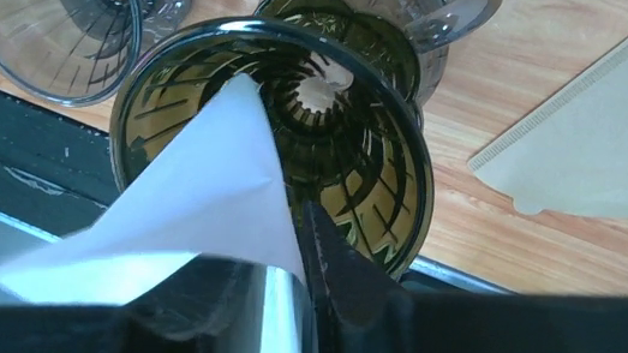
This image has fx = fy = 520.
Is the filter seen at (187, 189) on the left or right of the gripper as seen in the photo? -> left
